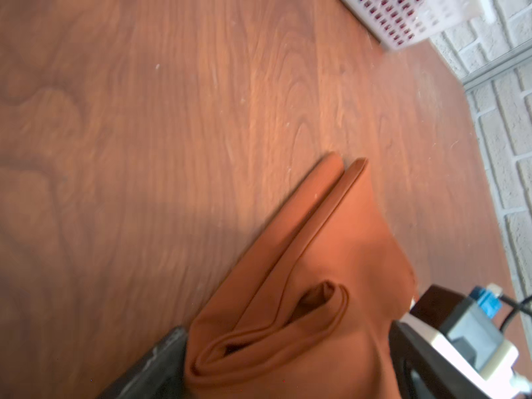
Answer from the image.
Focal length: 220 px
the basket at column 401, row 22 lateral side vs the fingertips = Right.
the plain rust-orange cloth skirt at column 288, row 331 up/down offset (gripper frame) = Down by 10 mm.
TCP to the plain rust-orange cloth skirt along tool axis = 7 mm.
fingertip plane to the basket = 271 mm.
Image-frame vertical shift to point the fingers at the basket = Up.
